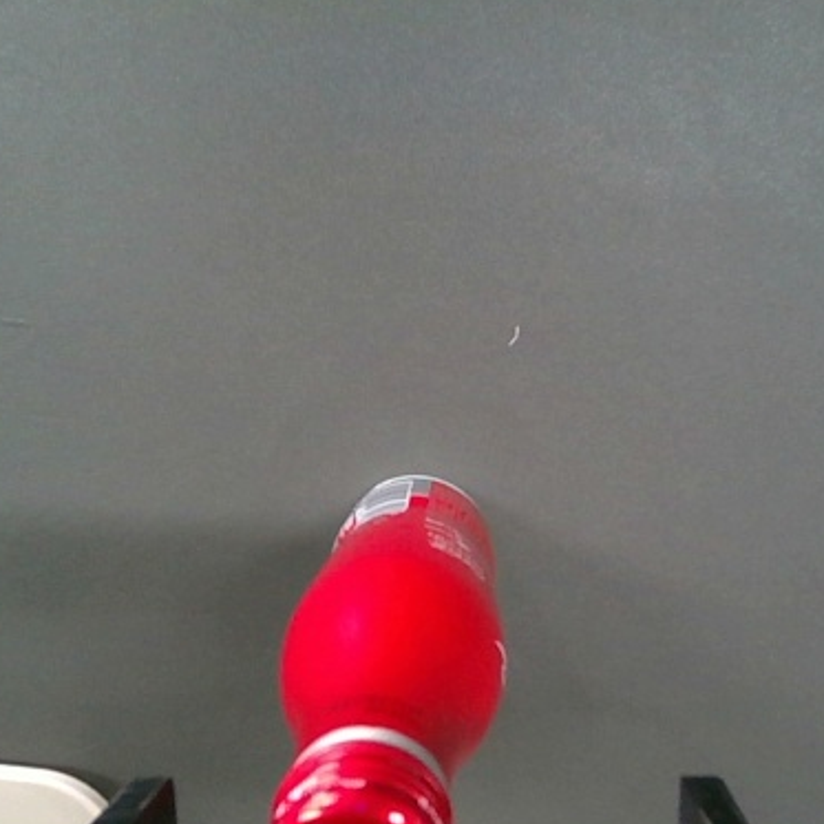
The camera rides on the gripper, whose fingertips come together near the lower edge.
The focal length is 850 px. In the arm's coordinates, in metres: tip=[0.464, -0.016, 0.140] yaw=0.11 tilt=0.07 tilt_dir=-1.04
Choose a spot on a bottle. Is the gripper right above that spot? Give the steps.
Bottle: at (389, 646)
Going straight down, the gripper lands at: (418, 792)
Error right in the image ≈ -0.005 m
Error up in the image ≈ 0.024 m
Image right, in the arm's axes = (cos(yaw), sin(yaw)) = (cos(0.11), sin(0.11)) = (0.994, 0.110)
Image up, in the arm's axes = (-sin(yaw), cos(yaw)) = (-0.110, 0.994)
Move = error right × image right + error up × image up = -0.005 × (0.994, 0.110) + 0.024 × (-0.110, 0.994) = (-0.008, 0.023) m
Target = tip + move = (0.464, -0.016) + (-0.008, 0.023) = (0.456, 0.007) m
Length of the move = √((-0.008)² + 0.023²) = 0.024 m
Lined up (within 0.02 m)? 0.024 ≥ 0.02, so no
